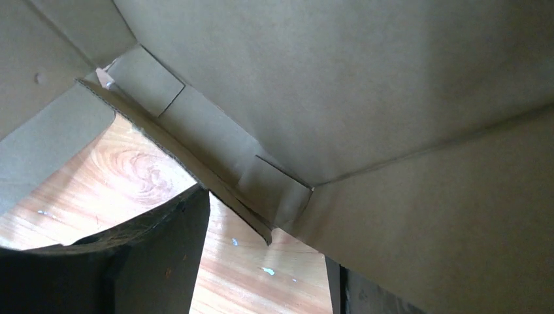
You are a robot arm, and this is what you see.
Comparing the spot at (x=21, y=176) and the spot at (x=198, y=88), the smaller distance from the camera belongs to the spot at (x=198, y=88).
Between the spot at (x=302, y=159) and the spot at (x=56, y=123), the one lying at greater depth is the spot at (x=56, y=123).
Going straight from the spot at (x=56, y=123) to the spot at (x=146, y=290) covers 5.5 inches.
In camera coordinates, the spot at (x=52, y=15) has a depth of 4.8 inches.
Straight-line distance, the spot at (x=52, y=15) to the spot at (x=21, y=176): 4.3 inches.
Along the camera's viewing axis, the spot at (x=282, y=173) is 5.9 inches out.
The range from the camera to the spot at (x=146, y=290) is 3.0 inches.
